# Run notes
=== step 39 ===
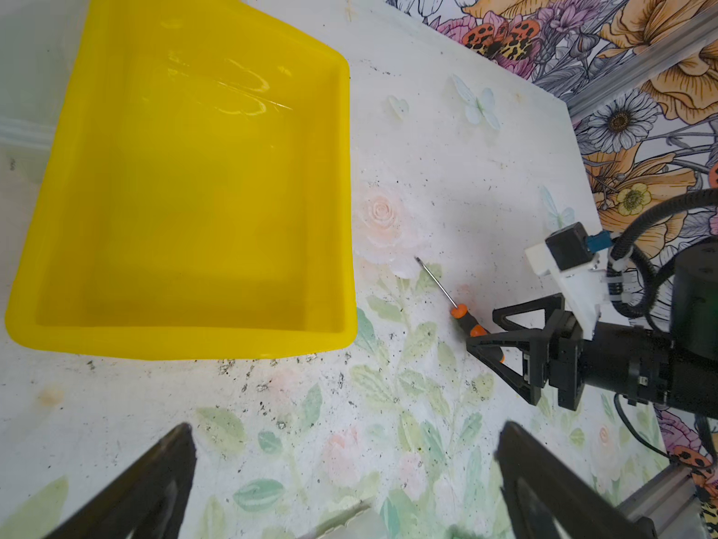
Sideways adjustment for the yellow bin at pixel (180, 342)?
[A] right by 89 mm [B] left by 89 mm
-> B
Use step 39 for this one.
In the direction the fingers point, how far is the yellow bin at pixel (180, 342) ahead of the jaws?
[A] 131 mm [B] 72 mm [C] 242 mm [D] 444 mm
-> B
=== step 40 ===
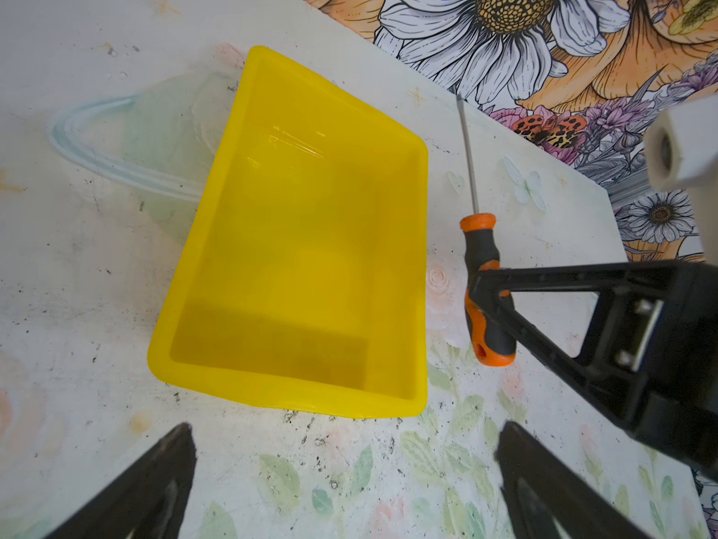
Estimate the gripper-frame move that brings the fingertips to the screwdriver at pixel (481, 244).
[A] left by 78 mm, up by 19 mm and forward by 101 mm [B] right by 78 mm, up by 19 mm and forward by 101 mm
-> B
